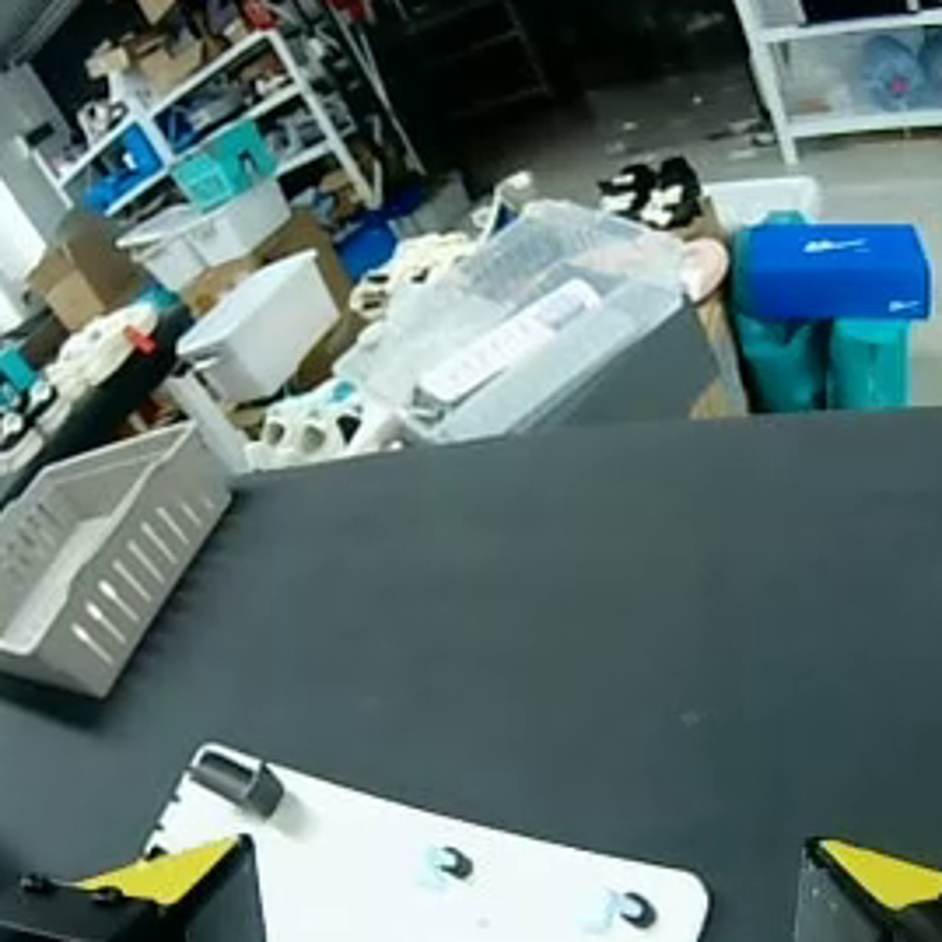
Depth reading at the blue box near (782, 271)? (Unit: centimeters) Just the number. 113.0
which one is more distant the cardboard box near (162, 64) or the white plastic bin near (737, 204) cardboard box
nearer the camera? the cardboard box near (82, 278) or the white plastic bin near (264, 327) white plastic bin
